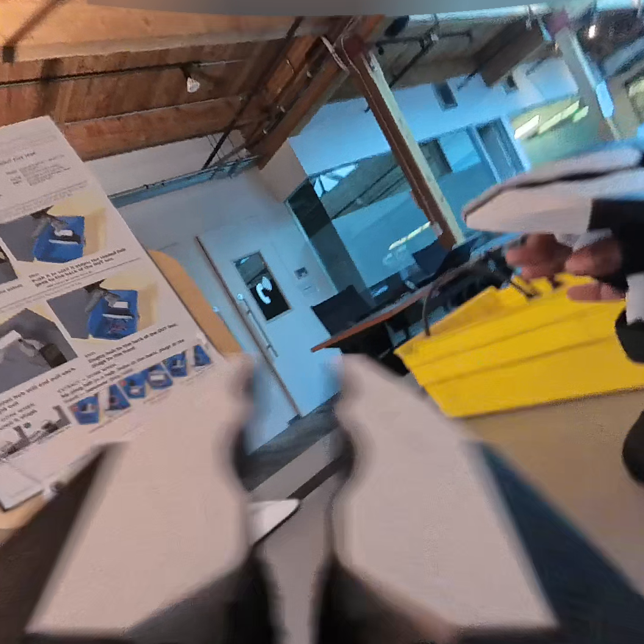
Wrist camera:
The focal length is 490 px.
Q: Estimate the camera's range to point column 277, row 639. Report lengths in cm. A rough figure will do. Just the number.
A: 31
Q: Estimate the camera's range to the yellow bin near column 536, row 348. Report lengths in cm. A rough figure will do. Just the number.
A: 44
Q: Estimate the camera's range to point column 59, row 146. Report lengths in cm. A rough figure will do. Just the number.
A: 66
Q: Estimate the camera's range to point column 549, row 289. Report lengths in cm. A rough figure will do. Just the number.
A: 59
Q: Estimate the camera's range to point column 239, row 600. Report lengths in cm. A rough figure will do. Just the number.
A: 7
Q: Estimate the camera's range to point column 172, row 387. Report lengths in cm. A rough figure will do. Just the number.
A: 56
